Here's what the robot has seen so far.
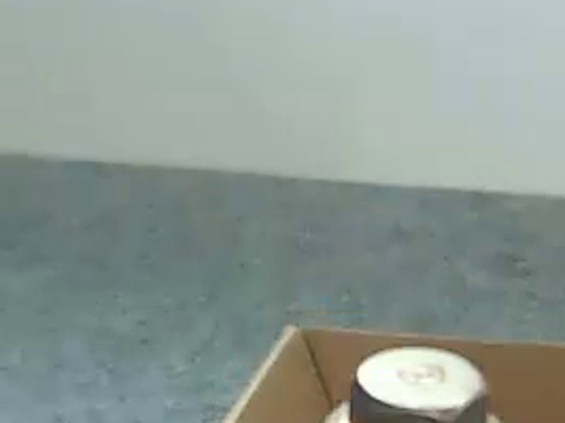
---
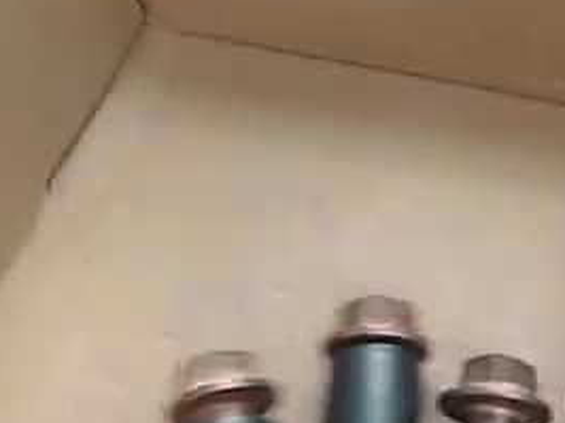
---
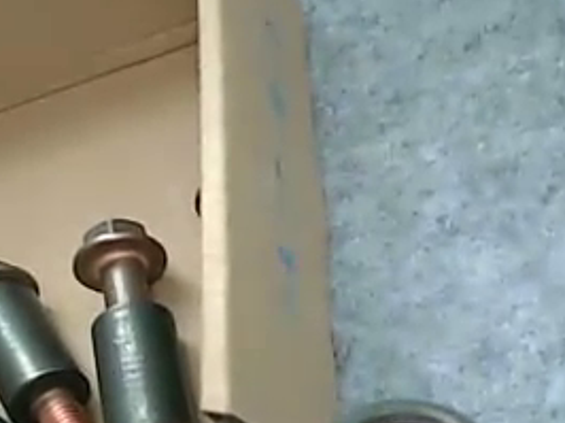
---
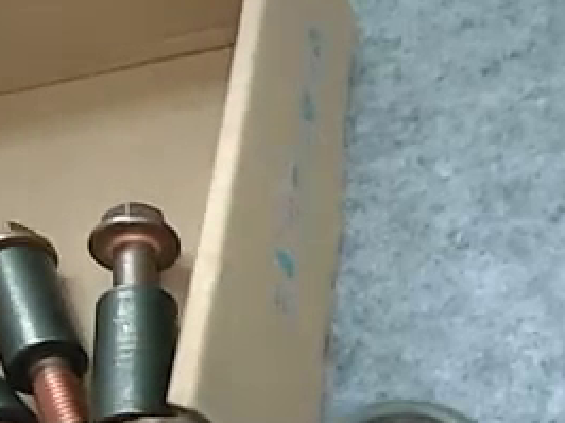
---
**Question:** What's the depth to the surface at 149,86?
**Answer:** Close to 0.296 metres.

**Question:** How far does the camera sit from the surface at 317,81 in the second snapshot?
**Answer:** Roughly 0.227 metres.

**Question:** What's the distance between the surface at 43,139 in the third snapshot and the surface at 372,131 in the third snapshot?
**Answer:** About 0.101 metres, straight-line.

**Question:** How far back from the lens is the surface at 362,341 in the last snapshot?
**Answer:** Roughly 0.210 metres.

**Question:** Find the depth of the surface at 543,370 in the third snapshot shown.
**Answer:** Somewhere near 0.182 metres.

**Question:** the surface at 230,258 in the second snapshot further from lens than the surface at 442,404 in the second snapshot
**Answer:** yep

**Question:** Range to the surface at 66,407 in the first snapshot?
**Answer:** That's 0.427 metres.

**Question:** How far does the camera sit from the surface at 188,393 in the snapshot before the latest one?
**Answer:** That's 0.211 metres.

